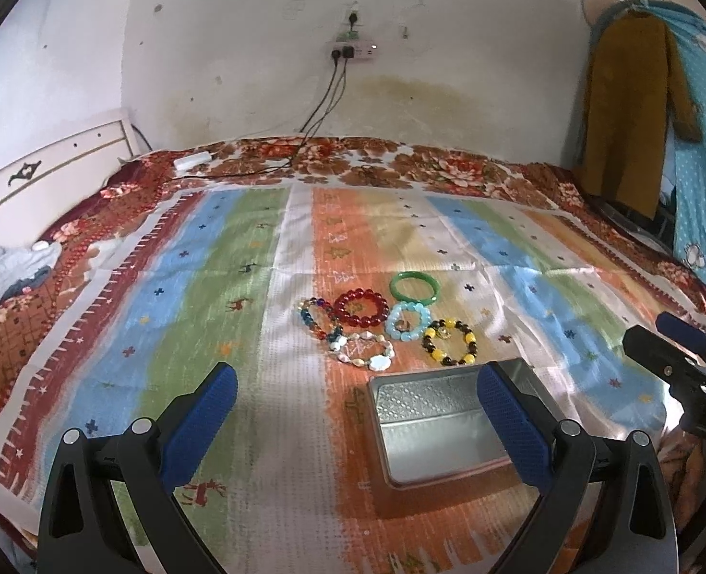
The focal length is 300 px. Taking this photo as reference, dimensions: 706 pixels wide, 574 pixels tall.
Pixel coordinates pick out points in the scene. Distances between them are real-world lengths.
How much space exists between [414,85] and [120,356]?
3.910ft

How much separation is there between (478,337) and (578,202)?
41.42 inches

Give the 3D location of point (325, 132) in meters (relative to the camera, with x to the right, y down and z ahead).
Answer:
(-0.108, -0.587, 1.013)

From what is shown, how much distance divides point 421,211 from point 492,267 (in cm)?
26.8

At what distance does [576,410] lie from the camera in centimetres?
23.2

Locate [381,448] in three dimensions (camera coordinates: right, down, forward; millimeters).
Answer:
(17, 96, 157)

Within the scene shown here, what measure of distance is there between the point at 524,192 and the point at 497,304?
0.819 meters

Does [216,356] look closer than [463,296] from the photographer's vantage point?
Yes

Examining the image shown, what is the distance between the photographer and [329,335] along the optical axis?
1.067ft

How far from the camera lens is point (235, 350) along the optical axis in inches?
11.43

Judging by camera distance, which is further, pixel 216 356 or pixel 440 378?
pixel 216 356

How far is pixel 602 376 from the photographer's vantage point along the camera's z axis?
0.893 ft

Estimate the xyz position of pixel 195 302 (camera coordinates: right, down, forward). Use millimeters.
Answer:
(-207, 20, 348)

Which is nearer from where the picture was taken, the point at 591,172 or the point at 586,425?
the point at 586,425

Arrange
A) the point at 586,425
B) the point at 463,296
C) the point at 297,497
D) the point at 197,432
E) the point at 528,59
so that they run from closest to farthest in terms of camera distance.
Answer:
the point at 197,432 → the point at 297,497 → the point at 586,425 → the point at 463,296 → the point at 528,59

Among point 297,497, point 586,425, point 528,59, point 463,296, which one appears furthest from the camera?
point 528,59

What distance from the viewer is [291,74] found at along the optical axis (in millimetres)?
858

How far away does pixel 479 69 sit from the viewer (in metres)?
0.873

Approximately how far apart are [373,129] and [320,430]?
1.080 m

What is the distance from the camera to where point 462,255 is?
0.512 metres

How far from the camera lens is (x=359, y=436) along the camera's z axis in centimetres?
22.9

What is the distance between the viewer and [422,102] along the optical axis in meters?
0.964

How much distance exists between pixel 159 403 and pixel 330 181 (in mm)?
741
